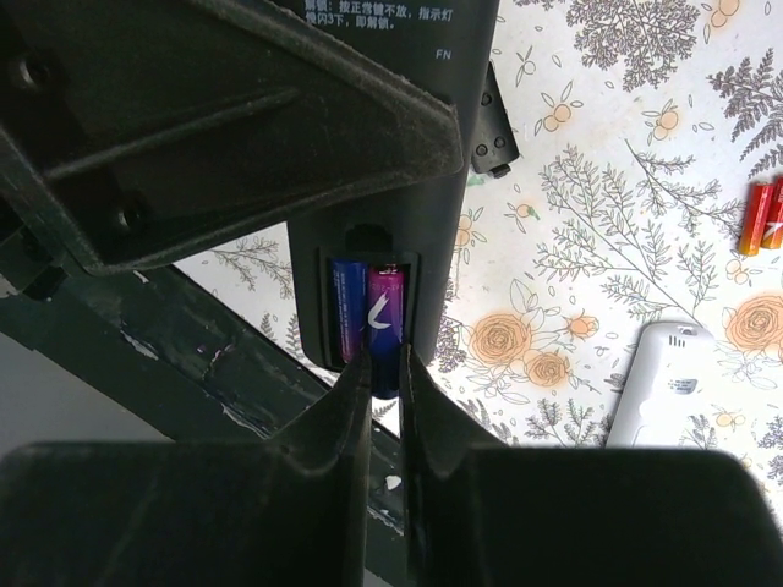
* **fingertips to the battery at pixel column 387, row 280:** 32 mm
